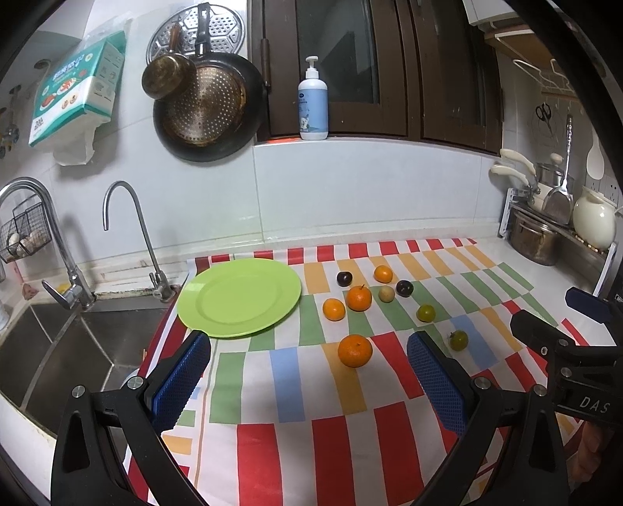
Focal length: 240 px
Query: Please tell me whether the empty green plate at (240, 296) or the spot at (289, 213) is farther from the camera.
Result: The spot at (289, 213) is more distant.
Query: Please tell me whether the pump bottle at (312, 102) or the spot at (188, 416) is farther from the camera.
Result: The pump bottle at (312, 102) is more distant.
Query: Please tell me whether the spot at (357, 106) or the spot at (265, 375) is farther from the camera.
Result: The spot at (357, 106) is more distant.
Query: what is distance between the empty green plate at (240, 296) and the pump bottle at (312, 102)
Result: roughly 392 mm
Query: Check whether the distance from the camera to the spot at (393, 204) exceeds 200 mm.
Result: Yes
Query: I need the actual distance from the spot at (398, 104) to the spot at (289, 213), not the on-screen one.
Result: About 384 mm.
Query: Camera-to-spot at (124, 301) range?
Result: Somewhere near 427 mm.
